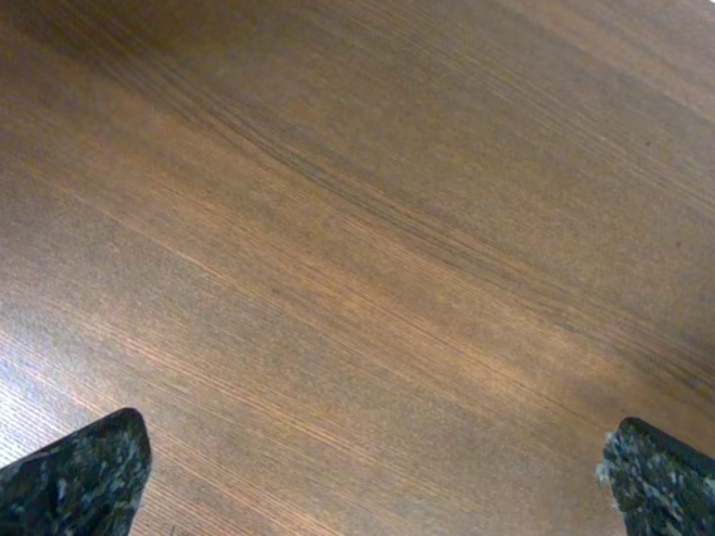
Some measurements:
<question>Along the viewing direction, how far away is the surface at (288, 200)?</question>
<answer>Looks like 41 cm.</answer>
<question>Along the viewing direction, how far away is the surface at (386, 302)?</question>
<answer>Looks like 40 cm.</answer>
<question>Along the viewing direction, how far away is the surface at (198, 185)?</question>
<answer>Looks like 40 cm.</answer>
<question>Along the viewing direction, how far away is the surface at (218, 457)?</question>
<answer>Looks like 36 cm.</answer>
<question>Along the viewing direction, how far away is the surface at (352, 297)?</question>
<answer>Looks like 39 cm.</answer>
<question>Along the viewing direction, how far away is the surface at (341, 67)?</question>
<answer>Looks like 44 cm.</answer>
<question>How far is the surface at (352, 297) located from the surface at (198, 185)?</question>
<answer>~16 cm</answer>
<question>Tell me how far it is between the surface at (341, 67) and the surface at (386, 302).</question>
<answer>Roughly 22 cm in a straight line.</answer>
